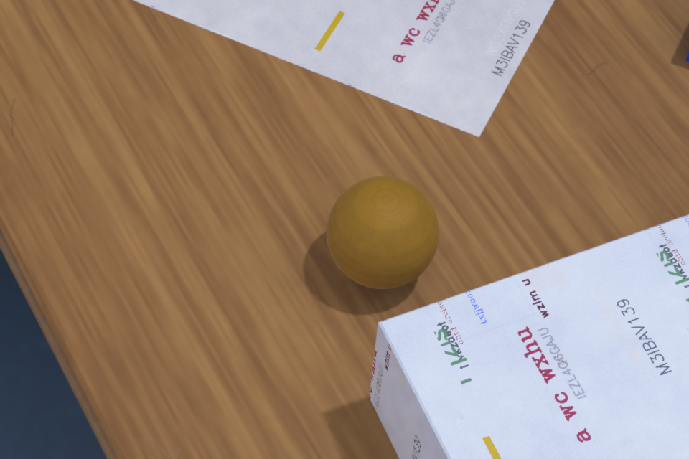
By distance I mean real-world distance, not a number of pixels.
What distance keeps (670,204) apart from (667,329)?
0.11 m

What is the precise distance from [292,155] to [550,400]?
17.4 centimetres

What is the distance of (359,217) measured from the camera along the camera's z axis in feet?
1.91

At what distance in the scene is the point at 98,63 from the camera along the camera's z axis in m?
0.67

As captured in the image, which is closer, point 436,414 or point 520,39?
point 436,414

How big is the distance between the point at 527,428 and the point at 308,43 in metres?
0.23

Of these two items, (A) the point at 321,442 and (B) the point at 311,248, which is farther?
(B) the point at 311,248

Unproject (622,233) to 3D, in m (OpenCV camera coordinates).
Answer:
(0.111, 0.002, 0.630)

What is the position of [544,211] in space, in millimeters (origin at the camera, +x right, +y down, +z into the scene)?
(80, -7, 635)

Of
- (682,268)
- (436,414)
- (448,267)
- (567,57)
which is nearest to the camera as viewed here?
(436,414)

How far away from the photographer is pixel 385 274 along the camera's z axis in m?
0.58

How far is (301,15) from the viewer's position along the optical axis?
68.9 cm

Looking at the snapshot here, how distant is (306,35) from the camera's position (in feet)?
2.24

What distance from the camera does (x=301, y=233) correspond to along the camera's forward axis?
623 mm

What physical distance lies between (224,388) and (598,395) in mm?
141

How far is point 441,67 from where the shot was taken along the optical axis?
675mm

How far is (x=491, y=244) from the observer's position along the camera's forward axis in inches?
24.59
